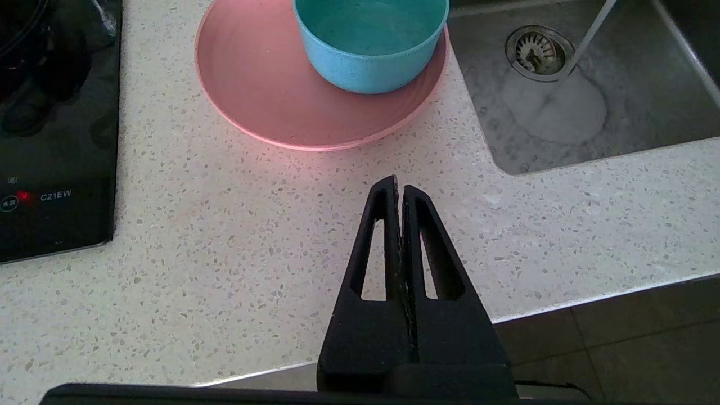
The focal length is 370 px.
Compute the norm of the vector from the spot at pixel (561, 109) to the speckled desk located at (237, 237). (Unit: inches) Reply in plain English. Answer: About 11.1 in apart.
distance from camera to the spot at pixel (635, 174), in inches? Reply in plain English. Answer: It's about 11.3 in away.
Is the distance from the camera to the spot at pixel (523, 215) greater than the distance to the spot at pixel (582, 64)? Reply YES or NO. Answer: NO
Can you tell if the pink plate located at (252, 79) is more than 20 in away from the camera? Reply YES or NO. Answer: NO
